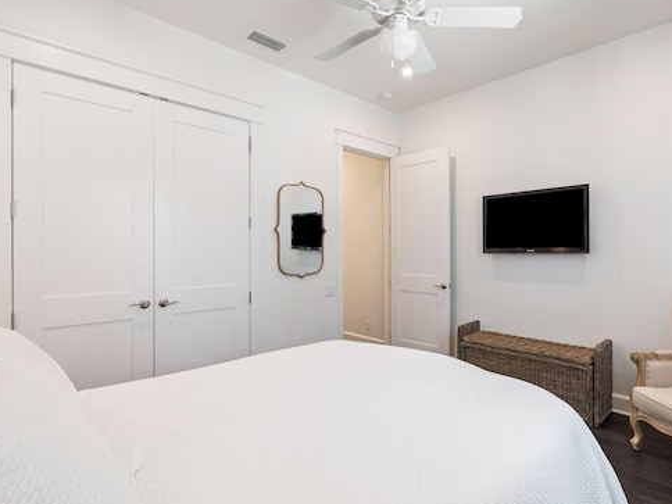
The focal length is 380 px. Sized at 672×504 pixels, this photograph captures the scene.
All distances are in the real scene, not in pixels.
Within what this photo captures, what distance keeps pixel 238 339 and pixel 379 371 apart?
5.74 ft

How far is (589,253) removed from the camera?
2911 mm

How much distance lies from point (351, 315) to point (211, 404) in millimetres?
3927

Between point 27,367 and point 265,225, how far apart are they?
2.34m

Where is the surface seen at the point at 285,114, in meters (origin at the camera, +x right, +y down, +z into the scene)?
(-0.43, -1.22, 3.43)

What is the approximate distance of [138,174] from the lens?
2.68 meters

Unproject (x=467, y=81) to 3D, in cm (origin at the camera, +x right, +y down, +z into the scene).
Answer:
(127, -163, 353)

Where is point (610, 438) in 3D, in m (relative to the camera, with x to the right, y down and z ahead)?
(1.88, 1.27, 2.41)

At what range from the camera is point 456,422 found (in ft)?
3.77

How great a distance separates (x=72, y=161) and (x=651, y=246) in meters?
3.96

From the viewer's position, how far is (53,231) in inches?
94.3

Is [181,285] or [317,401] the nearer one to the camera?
[317,401]

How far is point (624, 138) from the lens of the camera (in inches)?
108

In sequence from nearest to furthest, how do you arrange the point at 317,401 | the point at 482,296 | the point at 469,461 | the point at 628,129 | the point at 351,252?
the point at 469,461 → the point at 317,401 → the point at 628,129 → the point at 482,296 → the point at 351,252

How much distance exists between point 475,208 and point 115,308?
10.3ft

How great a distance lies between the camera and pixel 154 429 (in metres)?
1.20

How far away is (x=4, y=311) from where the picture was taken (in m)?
2.25

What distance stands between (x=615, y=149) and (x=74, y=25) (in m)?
3.83

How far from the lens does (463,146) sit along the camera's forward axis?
3.80 meters

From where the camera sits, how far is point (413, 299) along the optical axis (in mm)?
4071

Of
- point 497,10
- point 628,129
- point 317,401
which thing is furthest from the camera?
point 628,129

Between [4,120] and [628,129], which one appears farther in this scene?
[628,129]

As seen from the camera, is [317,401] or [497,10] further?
[497,10]
